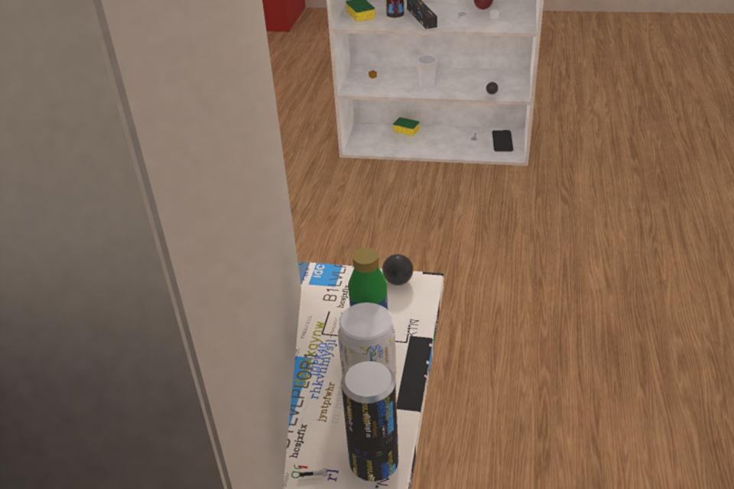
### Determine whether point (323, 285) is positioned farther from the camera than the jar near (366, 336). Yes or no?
Yes.

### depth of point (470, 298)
From the viewpoint of this photo, point (470, 298) is 88.0 inches away.

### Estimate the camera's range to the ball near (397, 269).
The image puts the ball near (397, 269) at a depth of 40.1 inches.

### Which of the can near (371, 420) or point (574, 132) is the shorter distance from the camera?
Of the can near (371, 420) and point (574, 132), the one in front from the camera's view is the can near (371, 420).

